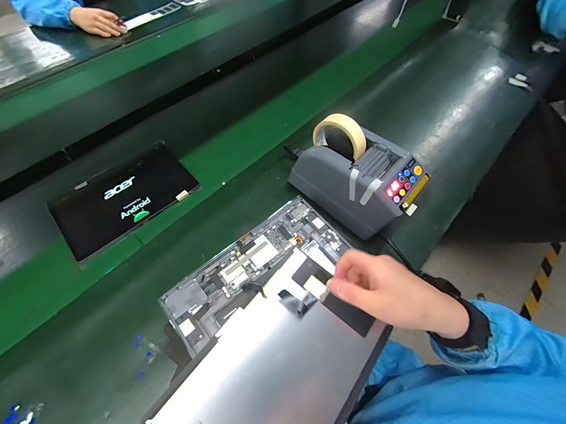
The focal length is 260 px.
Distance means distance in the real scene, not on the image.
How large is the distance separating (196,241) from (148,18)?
3.021 feet

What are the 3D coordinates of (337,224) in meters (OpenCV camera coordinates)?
(0.107, 0.024, 0.503)

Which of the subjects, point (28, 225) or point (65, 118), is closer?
point (28, 225)

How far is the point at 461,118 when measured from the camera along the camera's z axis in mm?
671

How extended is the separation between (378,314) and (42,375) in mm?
478

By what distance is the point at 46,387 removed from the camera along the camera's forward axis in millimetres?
367

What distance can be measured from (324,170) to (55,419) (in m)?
0.53

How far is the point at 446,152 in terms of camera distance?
59.6 centimetres

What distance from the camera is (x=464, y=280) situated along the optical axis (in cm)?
116.1

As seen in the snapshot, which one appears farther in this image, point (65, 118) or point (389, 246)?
point (65, 118)

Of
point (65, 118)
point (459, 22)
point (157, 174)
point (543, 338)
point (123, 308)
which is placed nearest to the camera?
point (543, 338)

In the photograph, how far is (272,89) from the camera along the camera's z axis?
1.34 m

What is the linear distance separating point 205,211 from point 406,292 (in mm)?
368

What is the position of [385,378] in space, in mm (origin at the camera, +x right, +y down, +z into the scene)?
(181, 295, 456)

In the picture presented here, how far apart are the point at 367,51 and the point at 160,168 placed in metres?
0.94

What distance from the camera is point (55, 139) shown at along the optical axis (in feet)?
3.40

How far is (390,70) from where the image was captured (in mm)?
767

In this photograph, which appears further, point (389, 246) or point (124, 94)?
point (124, 94)

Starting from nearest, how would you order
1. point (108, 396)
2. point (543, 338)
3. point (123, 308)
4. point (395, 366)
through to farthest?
point (543, 338), point (108, 396), point (123, 308), point (395, 366)

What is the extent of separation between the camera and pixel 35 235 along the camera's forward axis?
504 millimetres

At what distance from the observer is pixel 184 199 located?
52.1 centimetres

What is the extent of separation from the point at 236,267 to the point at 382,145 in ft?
1.01

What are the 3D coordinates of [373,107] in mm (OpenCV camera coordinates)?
(233, -269, 661)
